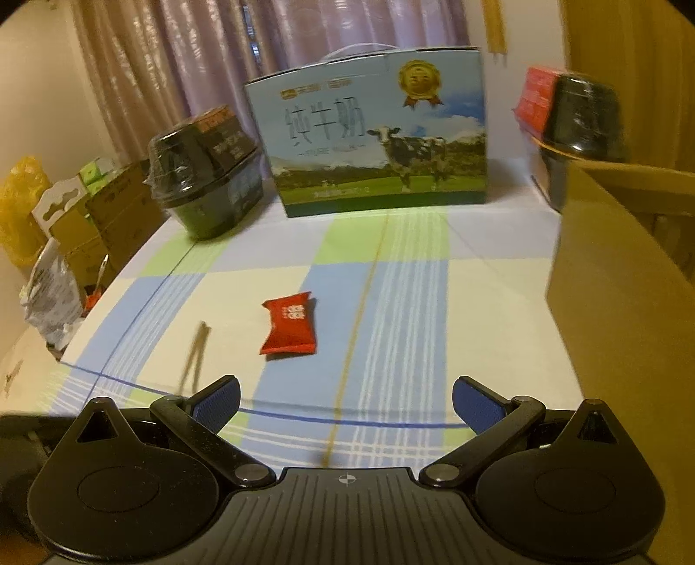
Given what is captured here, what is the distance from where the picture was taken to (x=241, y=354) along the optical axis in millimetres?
277

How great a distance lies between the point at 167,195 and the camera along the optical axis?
0.371 m

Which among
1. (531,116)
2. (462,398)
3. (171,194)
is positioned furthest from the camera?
(171,194)

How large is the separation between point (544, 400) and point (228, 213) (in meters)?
0.443

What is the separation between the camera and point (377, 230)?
0.375 m

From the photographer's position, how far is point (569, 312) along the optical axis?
199 millimetres

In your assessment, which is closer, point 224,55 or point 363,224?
point 363,224

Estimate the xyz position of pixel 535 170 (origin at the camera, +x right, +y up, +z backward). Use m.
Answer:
(0.264, 0.183, -0.372)

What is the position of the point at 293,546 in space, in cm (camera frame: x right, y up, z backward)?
(-0.8, -3.7, -3.9)

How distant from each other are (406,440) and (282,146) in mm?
349

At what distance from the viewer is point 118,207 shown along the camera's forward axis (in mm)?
921

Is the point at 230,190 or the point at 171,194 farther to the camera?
the point at 230,190

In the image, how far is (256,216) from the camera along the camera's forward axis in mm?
472

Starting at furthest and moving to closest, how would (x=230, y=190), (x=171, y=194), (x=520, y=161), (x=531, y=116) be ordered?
1. (x=520, y=161)
2. (x=230, y=190)
3. (x=171, y=194)
4. (x=531, y=116)

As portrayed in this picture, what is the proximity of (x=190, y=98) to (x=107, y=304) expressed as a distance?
1220mm

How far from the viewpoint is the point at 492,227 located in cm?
33.6

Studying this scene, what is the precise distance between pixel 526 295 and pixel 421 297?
9.6cm

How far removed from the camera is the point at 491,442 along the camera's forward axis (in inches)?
2.59

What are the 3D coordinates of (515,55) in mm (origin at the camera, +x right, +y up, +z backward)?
(396, 573, -520)

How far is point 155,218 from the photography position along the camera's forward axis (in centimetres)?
115.3

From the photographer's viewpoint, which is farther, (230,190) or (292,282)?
(230,190)

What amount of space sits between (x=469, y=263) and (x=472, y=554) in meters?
0.296

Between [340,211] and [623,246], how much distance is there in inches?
13.69
